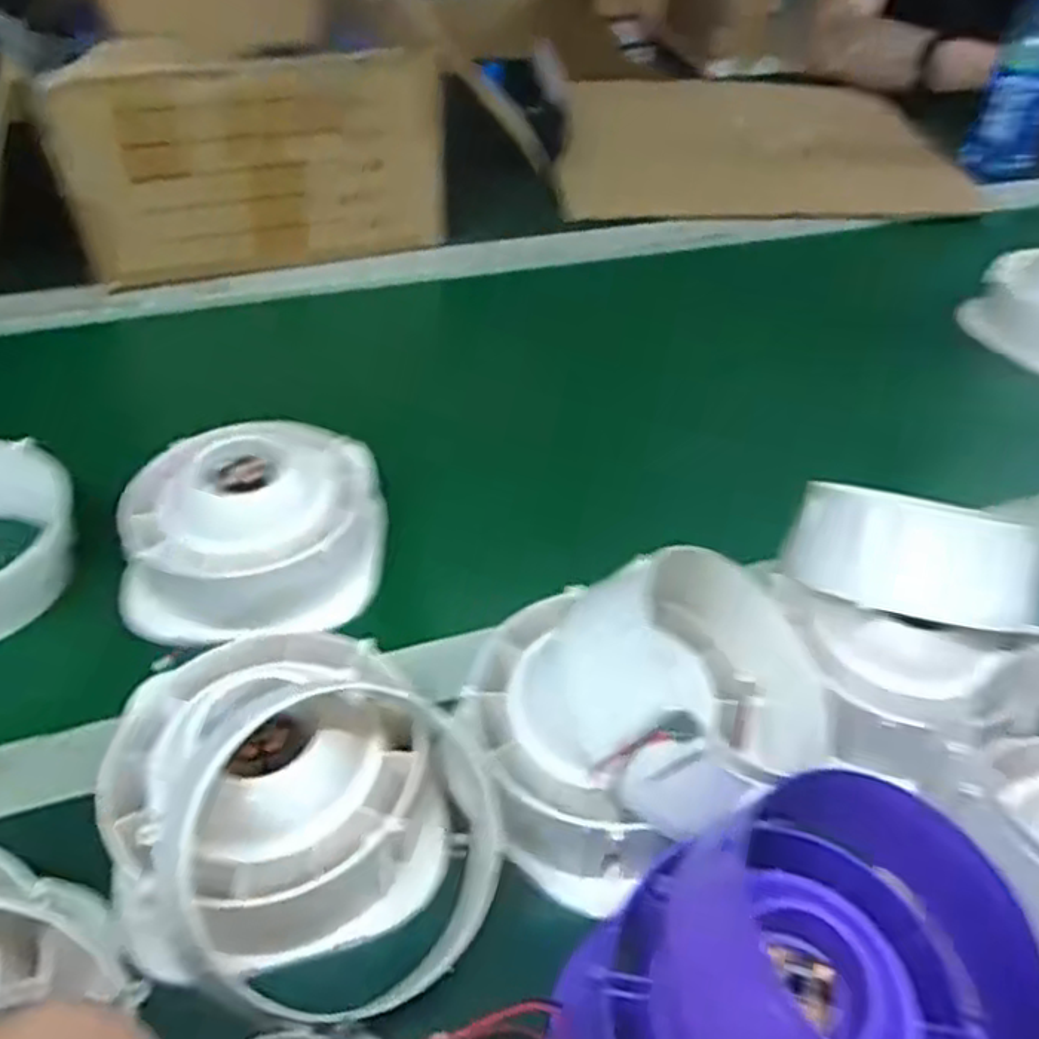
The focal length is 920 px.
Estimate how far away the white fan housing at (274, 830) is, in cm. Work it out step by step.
Opposite edges: (97, 823), (502, 823)
Actual span ≈ 17.3 cm
Span in the image = 502 − 97 = 405 px
Depth = focal length × actual span / span in the image = 920 × 17.3 / 405 = 39.3 cm
